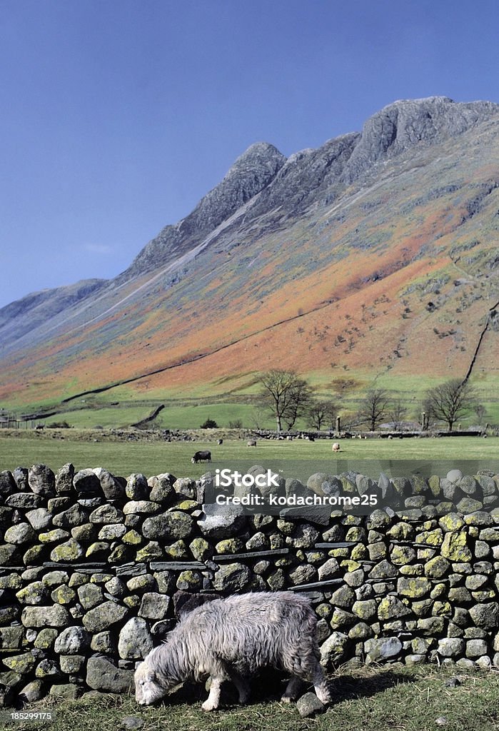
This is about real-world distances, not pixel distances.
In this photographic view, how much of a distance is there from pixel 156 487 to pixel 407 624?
3.46m

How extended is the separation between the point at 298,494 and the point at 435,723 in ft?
8.48

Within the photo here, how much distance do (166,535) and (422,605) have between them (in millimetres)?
3217

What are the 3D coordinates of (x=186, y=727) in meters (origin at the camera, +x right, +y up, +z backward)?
(-0.60, -3.46, -5.71)

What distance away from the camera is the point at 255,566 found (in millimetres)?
6773

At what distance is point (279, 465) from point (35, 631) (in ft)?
38.1

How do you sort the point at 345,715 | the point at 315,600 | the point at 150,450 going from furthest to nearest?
the point at 150,450
the point at 315,600
the point at 345,715

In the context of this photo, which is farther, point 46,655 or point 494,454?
point 494,454

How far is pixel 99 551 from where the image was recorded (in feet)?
21.7

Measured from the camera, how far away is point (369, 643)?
7.07 meters

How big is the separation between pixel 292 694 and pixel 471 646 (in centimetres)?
249

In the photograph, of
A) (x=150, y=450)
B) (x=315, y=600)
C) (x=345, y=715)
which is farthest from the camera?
(x=150, y=450)

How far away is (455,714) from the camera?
5875 mm

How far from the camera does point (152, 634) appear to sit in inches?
258

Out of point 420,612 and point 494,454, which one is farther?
point 494,454

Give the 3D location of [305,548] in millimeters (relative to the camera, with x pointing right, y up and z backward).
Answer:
(658, -2136, -6961)

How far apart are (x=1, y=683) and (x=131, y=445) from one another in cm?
2367

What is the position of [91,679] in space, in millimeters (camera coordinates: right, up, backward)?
(-1730, -3434, -6516)

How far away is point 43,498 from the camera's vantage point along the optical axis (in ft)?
22.0

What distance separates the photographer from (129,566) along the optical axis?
661cm

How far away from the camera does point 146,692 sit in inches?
241

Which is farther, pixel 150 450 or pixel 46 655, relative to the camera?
pixel 150 450

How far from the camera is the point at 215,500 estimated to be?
6770 millimetres
